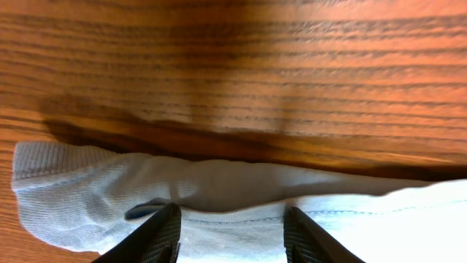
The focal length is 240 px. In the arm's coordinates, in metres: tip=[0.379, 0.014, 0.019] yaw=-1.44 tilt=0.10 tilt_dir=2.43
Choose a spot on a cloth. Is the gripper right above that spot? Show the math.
Cloth: at (396, 219)
Going straight down, the gripper lands at: (233, 204)
Offset right in the image ≈ 0.077 m
Offset up in the image ≈ -0.014 m
Image right, in the arm's axes = (cos(yaw), sin(yaw)) = (cos(-1.44), sin(-1.44)) = (0.130, -0.991)
Image up, in the arm's axes = (-sin(yaw), cos(yaw)) = (0.991, 0.130)
Move = offset right × image right + offset up × image up = 0.077 × (0.130, -0.991) + (-0.014) × (0.991, 0.130) = (-0.004, -0.078) m
Goal = tip + move = (0.379, 0.014) + (-0.004, -0.078) = (0.375, -0.064) m
Distance to move = √((-0.004)² + (-0.078)²) = 0.078 m
Lined up (within 0.02 m)? 0.078 ≥ 0.02, so no
